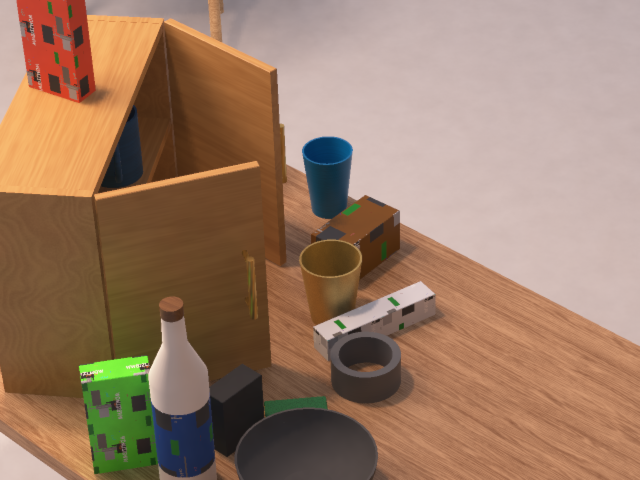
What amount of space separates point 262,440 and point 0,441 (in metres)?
1.283

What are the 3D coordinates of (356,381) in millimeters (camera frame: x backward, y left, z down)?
(-2551, -51, 196)

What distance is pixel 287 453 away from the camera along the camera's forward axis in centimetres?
247.4

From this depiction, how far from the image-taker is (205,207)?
2439 mm

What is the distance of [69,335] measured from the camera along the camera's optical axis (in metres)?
2.531

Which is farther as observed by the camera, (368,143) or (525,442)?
(368,143)

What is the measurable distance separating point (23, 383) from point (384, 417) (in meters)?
0.512

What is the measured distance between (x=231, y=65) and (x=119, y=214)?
1.226 ft

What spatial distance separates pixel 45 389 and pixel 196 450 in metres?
0.318

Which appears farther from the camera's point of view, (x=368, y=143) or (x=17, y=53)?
(x=17, y=53)

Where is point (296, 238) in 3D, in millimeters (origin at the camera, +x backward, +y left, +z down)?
(-2886, 37, -2)

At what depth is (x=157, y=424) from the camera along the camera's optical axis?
7.779ft

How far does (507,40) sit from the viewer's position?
15.670ft

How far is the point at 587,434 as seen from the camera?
2510mm

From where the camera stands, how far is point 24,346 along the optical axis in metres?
2.555

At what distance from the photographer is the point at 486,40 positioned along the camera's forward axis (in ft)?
15.680

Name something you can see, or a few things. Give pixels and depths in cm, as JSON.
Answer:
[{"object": "box", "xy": [365, 231], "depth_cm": 277.0}]

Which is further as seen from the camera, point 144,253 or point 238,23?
point 238,23
